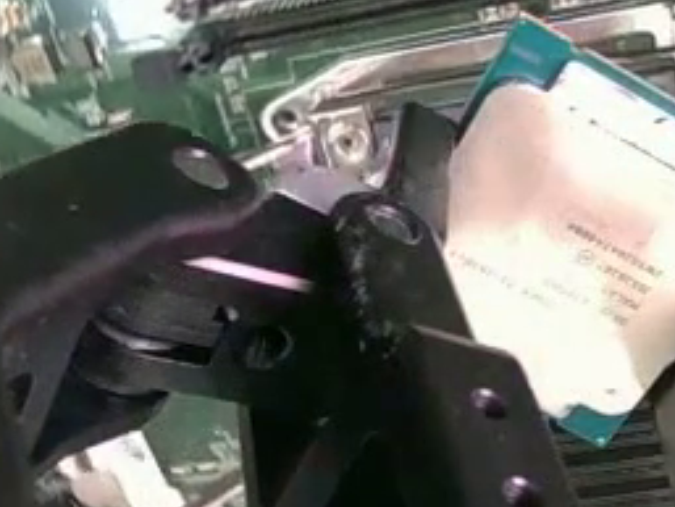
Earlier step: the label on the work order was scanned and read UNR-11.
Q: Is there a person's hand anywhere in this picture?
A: No, there is no hand in view.
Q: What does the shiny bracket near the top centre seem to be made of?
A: It seems to be made of metal.
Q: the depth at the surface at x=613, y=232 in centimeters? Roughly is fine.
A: 14 centimetres.
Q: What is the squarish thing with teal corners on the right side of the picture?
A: A computer processor (CPU)
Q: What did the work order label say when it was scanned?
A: The work order label read UNR-11.
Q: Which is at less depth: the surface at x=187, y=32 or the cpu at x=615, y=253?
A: The cpu at x=615, y=253.
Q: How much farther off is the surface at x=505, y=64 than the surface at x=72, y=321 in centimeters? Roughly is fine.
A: 4 centimetres.
